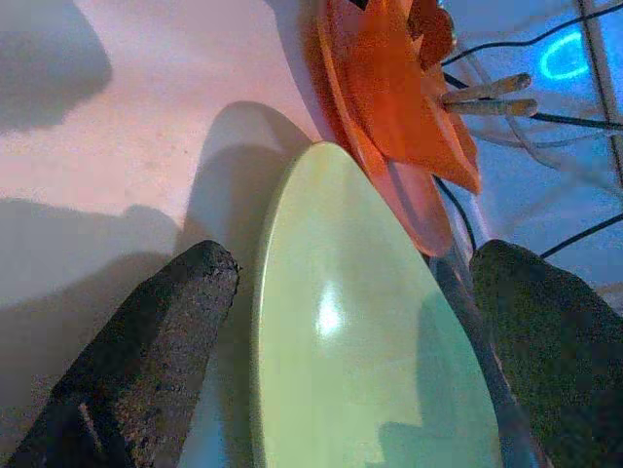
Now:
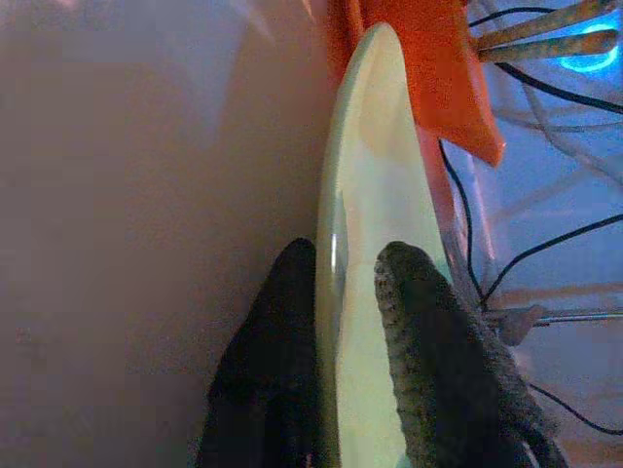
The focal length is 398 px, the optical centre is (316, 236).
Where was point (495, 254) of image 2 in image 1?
hidden
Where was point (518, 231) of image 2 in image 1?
[518, 241]
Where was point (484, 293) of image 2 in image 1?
hidden
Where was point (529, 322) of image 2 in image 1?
hidden
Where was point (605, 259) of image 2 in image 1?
[605, 259]
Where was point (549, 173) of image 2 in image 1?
[538, 184]
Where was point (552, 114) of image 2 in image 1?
[532, 132]
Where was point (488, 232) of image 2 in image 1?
hidden
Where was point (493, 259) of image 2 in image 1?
hidden
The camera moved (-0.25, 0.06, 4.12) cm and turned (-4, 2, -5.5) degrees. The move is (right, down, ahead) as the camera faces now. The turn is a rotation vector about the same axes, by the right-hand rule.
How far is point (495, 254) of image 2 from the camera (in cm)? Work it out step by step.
Match in image 1: hidden, so can't triangulate
Depth by eye ~ 54.0 cm
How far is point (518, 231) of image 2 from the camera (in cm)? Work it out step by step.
Match in image 1: (518, 241)
Lens distortion: small
Corrected for the turn = (518, 241) rotated by (4, -2, 5.5) degrees = (501, 232)
Parallax in x = 501 - 518 = -17 px
Pixels from centre = 501 - 316 = 185 px
Depth = (focal length * move right - pixels from centre * move ahead) / parallax = (398 * (-0.25) - 185 * 4.12) / (-17) = (-99.5 - 762.2) / (-17) = -861.7 / (-17) = 50.7 cm
